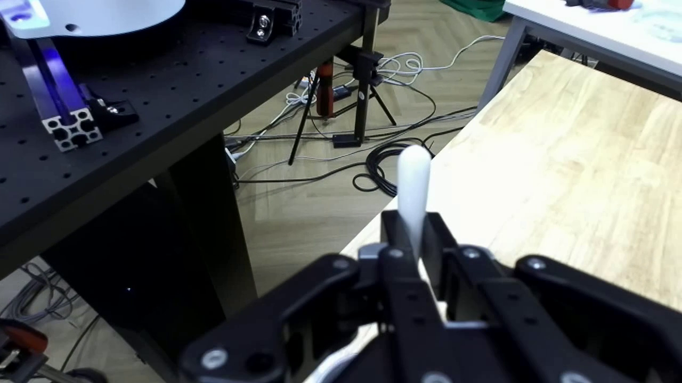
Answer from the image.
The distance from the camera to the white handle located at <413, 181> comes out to 155 mm.
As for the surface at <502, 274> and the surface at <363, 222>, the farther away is the surface at <363, 222>.
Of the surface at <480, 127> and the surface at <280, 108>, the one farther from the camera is the surface at <280, 108>.
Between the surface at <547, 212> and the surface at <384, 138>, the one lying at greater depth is the surface at <384, 138>.
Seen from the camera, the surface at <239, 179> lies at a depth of 1455 mm.
